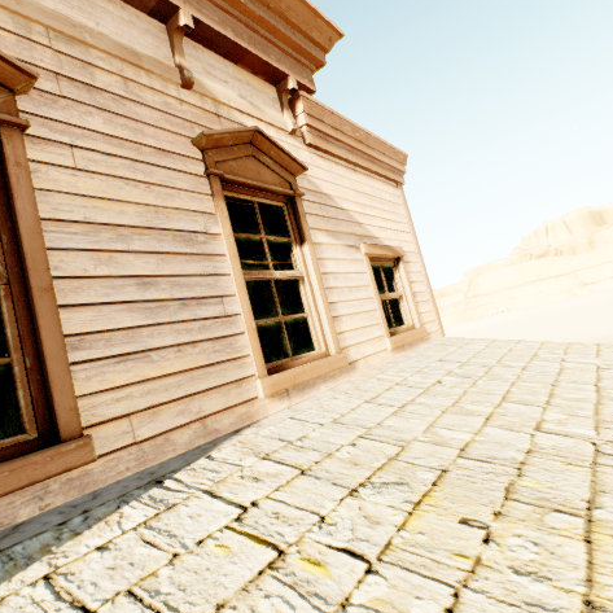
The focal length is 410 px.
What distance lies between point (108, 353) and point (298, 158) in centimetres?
307

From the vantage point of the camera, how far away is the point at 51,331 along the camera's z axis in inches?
83.2

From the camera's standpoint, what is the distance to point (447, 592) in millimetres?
1326

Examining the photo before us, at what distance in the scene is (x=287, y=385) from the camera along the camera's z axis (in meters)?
3.36

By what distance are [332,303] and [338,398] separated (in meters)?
1.11

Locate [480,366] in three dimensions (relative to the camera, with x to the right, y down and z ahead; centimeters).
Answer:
(191, 65, 453)

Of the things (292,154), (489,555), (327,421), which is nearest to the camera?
(489,555)

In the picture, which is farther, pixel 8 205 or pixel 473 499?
pixel 8 205

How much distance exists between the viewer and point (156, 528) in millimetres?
1752

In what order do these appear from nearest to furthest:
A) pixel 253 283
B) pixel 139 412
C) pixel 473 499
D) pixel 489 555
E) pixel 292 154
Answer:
1. pixel 489 555
2. pixel 473 499
3. pixel 139 412
4. pixel 292 154
5. pixel 253 283

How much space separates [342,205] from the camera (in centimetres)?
509

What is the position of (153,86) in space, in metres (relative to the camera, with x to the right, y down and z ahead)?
(-1.15, -1.66, 3.13)

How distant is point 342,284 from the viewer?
15.1 ft

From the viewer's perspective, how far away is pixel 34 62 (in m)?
2.44

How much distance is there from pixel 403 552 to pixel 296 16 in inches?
192

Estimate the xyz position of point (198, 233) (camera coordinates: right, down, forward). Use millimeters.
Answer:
(-803, -544, 3108)

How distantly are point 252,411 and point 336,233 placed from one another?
2.46 m

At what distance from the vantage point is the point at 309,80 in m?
4.74

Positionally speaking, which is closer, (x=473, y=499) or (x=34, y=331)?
(x=473, y=499)

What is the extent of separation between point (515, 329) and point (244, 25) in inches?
2060

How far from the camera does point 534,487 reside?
6.43 feet

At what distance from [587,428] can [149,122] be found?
365cm

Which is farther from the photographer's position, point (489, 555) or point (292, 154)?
point (292, 154)
